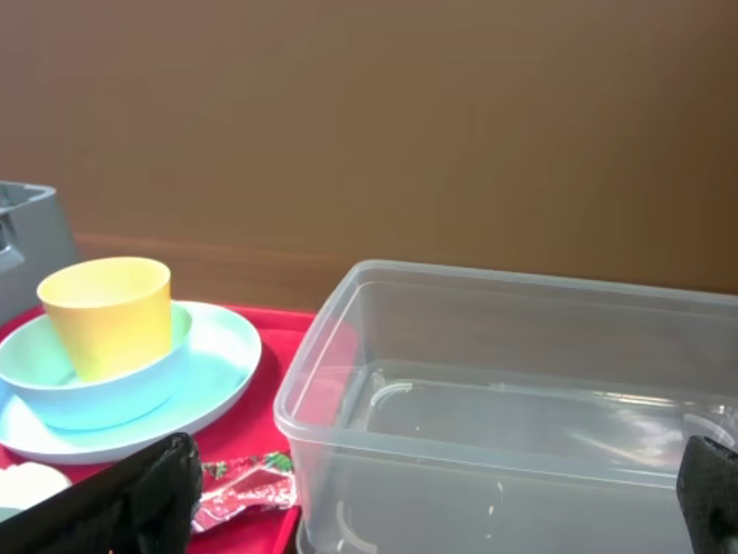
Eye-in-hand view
[request] If the gripper were to line up with the small yellow cup at [125, 320], would it shift left or right?
[reply] Left, as far as I can tell.
[request] would 17 centimeters of forward travel leave the gripper short of the light blue plate at [223, 343]
Reply YES or NO.
[reply] YES
[request] Which way, and how far, should the hand shift sideways to be centered on the light blue plate at [223, 343]?
[reply] About 18.4 centimeters left.
[request] Which way is the pale blue bowl at [80, 407] from the fingertips, left or right, and how far?
[reply] Looks like 22.1 centimeters left.
[request] From the fingertips, how far forward (along the gripper axis) is the small yellow cup at [125, 320]?
[reply] The small yellow cup at [125, 320] is 20.5 centimeters ahead.
[request] Say whether the red tray at [240, 436] is less than 15 centimeters from the pincer tips. Reply YES or NO.
[reply] NO
